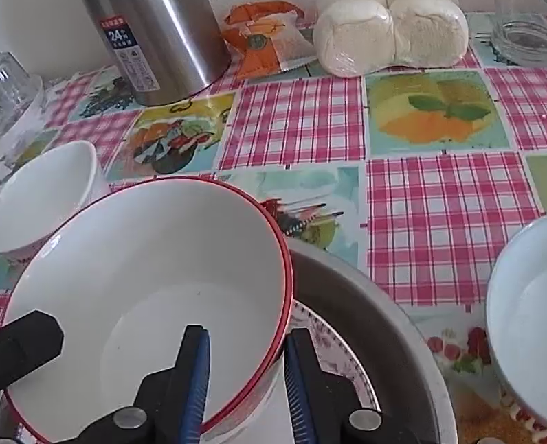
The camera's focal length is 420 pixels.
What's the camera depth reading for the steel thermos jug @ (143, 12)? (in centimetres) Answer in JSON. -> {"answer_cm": 36.6}
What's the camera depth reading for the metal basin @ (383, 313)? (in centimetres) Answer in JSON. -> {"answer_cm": 17.4}
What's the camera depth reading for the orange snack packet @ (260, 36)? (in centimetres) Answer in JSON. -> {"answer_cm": 39.9}
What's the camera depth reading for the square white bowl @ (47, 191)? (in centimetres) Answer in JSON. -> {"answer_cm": 34.4}
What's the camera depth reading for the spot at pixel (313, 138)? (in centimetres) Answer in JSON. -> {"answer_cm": 34.3}
